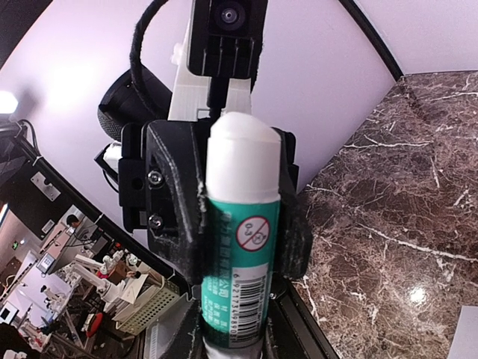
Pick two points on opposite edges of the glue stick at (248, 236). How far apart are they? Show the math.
Physical size: about 1.9 cm
Edge pixels: (210, 235), (276, 237)
Apparent size = sqrt((276 - 210)^2 + (237 - 235)^2) = 66 px
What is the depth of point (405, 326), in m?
0.252
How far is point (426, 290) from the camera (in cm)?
26.2
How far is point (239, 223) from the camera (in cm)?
6.6
